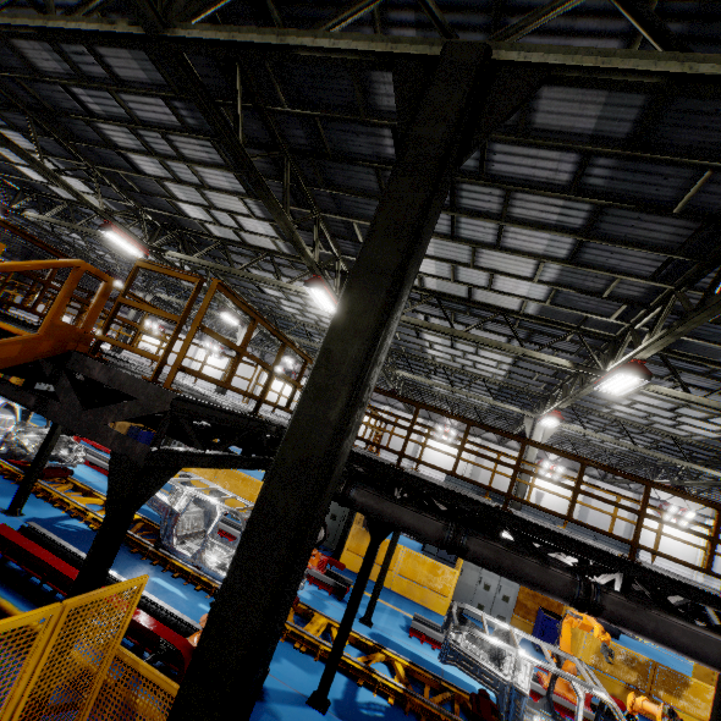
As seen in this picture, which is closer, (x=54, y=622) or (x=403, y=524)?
(x=54, y=622)

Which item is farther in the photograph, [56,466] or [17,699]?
[56,466]

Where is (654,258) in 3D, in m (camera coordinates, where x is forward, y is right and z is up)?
(6.85, 5.14, 1.78)

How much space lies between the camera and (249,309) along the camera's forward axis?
16.8 ft

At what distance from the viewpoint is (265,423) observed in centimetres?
615

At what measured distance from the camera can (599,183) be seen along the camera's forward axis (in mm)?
5845

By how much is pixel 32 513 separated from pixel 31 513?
0.03 meters

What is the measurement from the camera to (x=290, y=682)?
22.5ft

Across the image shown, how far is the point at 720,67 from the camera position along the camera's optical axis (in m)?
3.12

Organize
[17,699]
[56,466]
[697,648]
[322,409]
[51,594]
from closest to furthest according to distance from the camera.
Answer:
1. [322,409]
2. [17,699]
3. [697,648]
4. [51,594]
5. [56,466]

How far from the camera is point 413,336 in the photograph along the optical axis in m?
16.1

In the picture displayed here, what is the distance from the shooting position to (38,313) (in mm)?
6433

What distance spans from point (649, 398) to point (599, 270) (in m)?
8.06

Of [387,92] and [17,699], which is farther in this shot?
[387,92]

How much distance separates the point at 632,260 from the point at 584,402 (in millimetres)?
10600

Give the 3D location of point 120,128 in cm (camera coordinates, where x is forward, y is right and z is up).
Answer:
(943, -566, 545)

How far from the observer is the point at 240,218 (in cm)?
1163

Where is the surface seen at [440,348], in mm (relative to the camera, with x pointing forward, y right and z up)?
(16469, 3372, 473)

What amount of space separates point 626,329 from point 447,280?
170 inches

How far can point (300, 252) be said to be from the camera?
9314mm

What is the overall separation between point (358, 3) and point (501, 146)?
2.73 m

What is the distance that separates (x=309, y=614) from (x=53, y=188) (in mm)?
17791

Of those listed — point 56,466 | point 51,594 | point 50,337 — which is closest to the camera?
point 50,337
